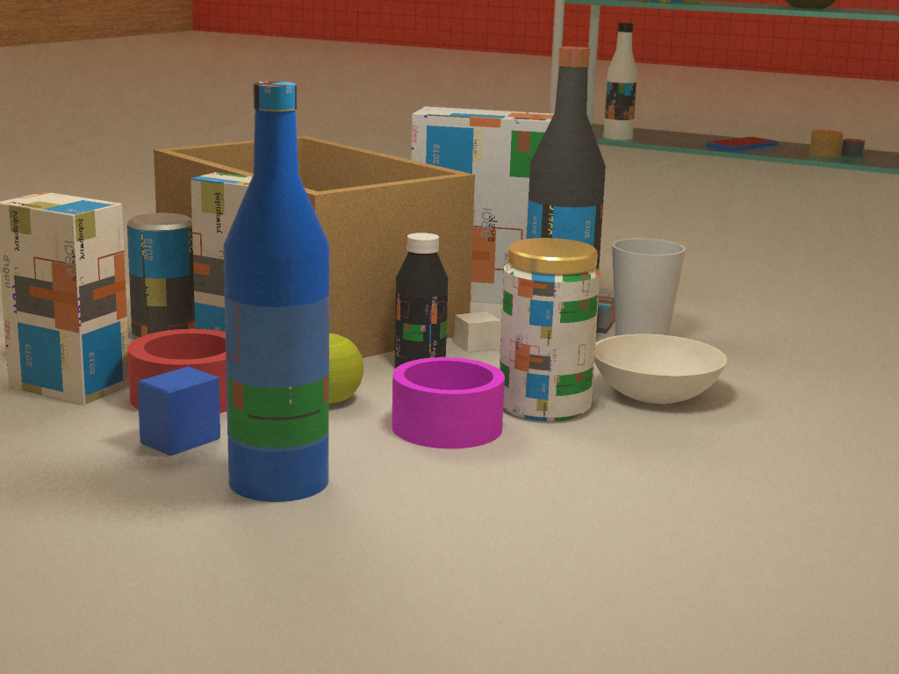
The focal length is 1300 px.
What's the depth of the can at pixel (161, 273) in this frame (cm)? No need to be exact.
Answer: 129 cm.
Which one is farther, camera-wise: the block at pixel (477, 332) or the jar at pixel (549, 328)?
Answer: The block.
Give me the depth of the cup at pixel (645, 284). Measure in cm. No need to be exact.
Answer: 130 cm.
